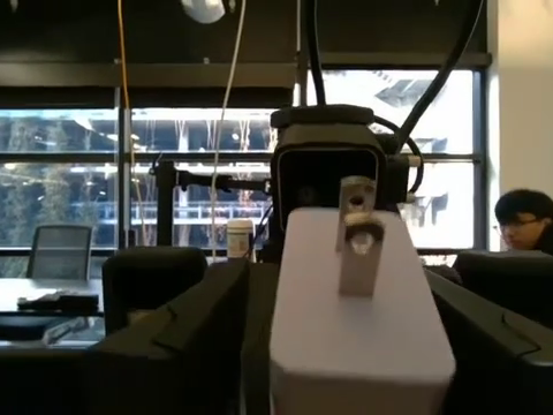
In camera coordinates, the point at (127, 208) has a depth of 10.8 feet.
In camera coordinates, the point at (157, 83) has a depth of 10.4 feet.
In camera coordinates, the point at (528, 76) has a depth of 10.2 feet.
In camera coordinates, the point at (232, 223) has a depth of 4.7 feet.
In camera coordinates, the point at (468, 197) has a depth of 11.2 feet.
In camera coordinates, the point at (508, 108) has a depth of 10.3 feet.
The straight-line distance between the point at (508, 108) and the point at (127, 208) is 11.2 feet.
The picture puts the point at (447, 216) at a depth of 11.2 feet.
